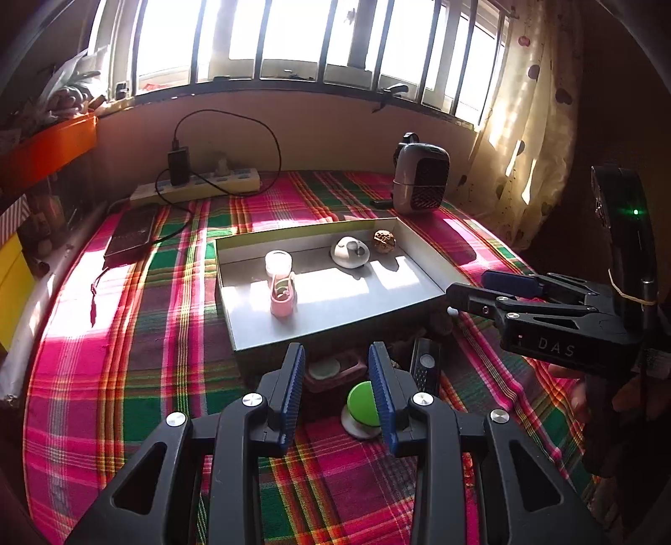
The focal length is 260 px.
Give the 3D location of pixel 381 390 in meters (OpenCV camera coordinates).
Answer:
(0.017, 0.038, 0.087)

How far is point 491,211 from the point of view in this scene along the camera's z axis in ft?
2.386

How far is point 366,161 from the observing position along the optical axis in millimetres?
615

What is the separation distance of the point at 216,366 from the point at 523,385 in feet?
0.956

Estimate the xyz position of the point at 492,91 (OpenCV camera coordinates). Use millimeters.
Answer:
(501, -619, 534)

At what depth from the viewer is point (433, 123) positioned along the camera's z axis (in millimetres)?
590

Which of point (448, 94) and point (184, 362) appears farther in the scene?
point (448, 94)

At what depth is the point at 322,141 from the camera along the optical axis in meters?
0.541

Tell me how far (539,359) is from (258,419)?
130 mm

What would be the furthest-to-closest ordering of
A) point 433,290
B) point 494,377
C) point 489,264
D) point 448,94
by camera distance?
point 448,94
point 489,264
point 433,290
point 494,377

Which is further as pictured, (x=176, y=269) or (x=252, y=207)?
(x=252, y=207)

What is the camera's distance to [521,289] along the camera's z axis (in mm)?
177

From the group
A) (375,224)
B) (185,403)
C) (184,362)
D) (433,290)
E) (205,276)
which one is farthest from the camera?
(375,224)

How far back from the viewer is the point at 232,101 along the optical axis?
0.407m

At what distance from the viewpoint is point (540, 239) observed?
731mm

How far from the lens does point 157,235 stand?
0.304 m

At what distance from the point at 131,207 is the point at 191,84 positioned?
0.281m

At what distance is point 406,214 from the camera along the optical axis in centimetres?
44.6

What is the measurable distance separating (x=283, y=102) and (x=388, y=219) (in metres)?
0.370

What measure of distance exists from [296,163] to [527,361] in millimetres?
589

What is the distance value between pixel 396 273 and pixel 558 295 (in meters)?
0.189

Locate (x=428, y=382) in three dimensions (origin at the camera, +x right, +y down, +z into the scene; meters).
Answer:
(0.070, 0.073, 0.176)

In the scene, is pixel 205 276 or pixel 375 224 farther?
pixel 375 224
